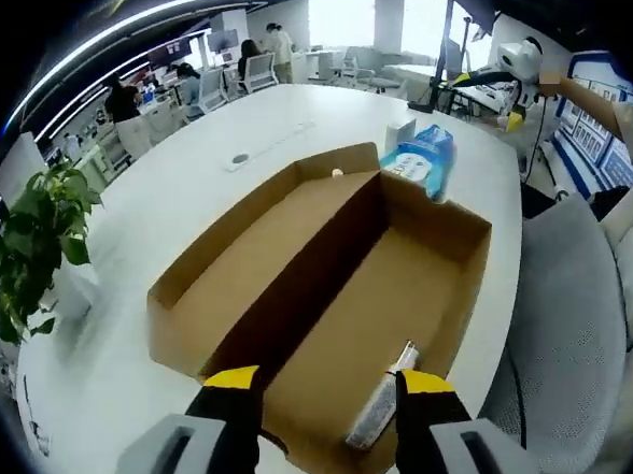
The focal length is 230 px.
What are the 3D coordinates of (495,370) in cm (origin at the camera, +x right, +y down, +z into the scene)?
(21.8, 15.4, 17.4)

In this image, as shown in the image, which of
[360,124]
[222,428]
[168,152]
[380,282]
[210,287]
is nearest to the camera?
[222,428]

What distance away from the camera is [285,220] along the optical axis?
27.3cm

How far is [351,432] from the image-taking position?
0.464 ft

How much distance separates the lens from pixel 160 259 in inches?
12.79

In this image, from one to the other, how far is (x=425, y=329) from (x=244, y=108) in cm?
94.5

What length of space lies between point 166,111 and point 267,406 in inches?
119.40

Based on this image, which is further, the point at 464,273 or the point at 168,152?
the point at 168,152

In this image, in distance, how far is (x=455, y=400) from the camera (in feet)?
0.200

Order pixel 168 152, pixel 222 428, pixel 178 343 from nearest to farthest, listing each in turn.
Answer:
pixel 222 428 < pixel 178 343 < pixel 168 152

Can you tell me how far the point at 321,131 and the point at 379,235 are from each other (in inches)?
14.58

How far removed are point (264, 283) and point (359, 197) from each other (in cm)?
13.9

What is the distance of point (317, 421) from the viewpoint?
170mm

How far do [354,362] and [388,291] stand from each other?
3.71 inches

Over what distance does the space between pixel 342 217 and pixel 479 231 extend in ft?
0.540

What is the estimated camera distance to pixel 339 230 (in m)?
0.238

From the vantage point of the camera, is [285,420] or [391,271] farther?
[391,271]

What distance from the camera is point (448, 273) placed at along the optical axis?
26.4 centimetres

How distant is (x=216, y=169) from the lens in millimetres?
478

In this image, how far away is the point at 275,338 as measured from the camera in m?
0.205

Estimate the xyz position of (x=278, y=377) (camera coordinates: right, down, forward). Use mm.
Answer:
(-43, 146, 203)

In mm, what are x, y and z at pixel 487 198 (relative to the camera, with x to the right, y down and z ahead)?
(343, -92, 363)

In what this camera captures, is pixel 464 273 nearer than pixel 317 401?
No
